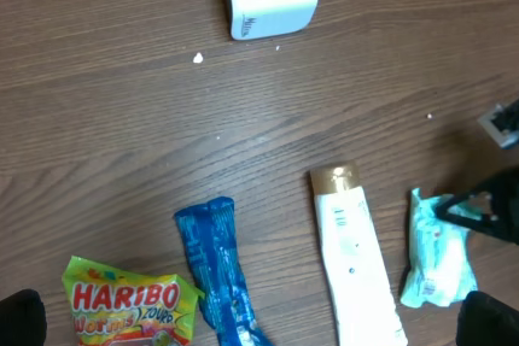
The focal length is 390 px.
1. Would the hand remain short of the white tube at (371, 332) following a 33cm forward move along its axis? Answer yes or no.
no
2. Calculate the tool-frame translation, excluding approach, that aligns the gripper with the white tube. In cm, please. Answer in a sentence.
The in-plane displacement between the gripper axis and the white tube amounts to 13.3cm to the right and 25.9cm down.
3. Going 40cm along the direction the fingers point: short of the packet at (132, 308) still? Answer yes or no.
no
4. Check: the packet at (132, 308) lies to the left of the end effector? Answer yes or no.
yes
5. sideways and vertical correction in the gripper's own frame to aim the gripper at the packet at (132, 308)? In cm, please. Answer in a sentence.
The in-plane displacement from the gripper axis to the packet at (132, 308) amounts to 10.5cm to the left and 19.9cm down.
